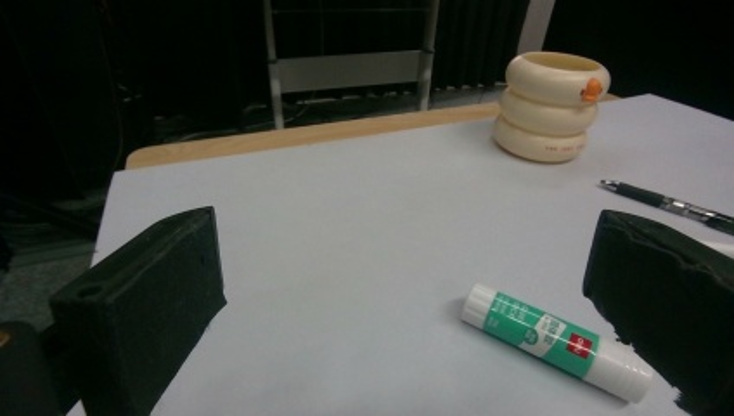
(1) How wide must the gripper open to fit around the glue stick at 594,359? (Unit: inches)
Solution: I'd estimate 0.9 inches.
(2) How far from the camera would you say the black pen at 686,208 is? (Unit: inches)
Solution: 13.4 inches.
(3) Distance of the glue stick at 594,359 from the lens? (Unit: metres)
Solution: Roughly 0.196 metres from the viewpoint.
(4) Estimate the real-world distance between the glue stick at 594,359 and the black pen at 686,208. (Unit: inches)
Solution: Somewhere around 9.4 inches.
